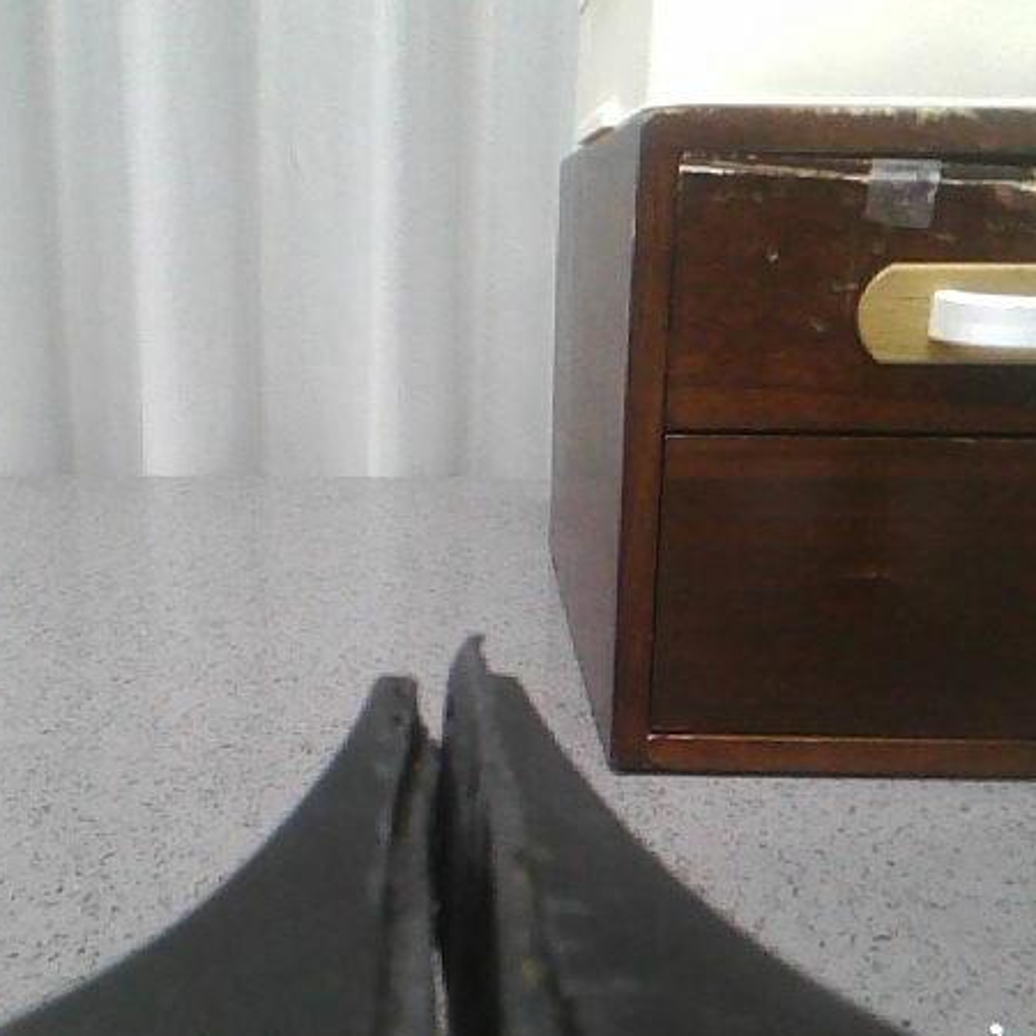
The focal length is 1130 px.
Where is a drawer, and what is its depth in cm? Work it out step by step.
Location: (972, 590)
Edge pixels: (917, 737), (920, 437)
Span in pixels = sqrt((920 - 917)^2 + (737 - 437)^2) = 300 px
True span ≈ 9.9 cm
Depth = focal length * true span / span in pixels = 1130 * 9.9 / 300 = 37.3 cm
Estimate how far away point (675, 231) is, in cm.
33.6
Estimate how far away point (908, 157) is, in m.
0.329
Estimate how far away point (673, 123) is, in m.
0.329
